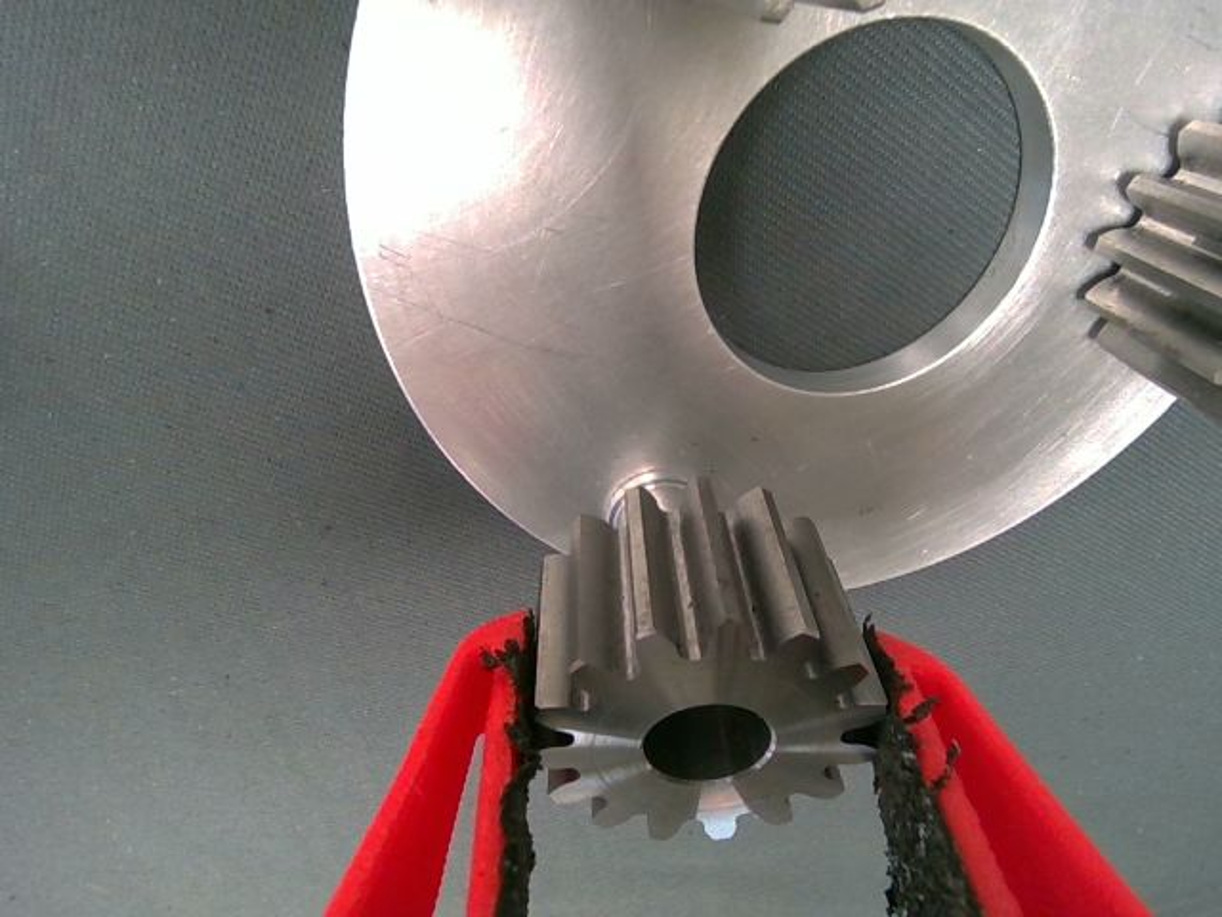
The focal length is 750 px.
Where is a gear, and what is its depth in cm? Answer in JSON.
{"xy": [707, 682], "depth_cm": 7.9}
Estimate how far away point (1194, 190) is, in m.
0.098
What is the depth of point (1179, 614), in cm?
17.8
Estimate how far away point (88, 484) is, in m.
0.114
